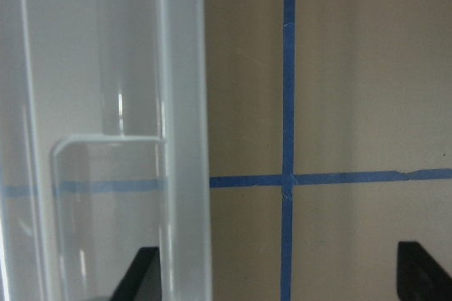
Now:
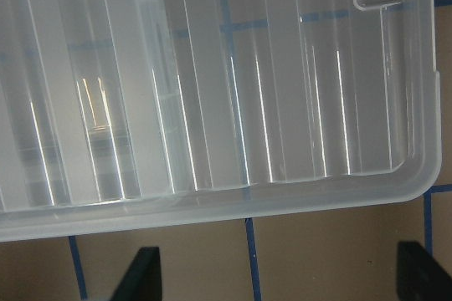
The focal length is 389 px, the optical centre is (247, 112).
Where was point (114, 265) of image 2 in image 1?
out of view
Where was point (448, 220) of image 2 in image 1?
out of view
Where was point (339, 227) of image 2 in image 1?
out of view
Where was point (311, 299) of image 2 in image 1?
out of view
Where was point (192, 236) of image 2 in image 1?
out of view
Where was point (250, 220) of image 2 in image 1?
out of view
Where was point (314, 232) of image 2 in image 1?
out of view
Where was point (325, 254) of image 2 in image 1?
out of view
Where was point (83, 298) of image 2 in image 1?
out of view
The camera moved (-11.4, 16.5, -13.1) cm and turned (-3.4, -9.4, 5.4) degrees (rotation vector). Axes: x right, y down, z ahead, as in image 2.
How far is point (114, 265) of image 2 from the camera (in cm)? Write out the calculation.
Match in image 1: out of view, so can't triangulate
Depth by eye ≈ 54.3 cm
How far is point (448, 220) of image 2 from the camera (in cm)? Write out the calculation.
Match in image 1: out of view, so can't triangulate
Depth by eye ≈ 52.5 cm
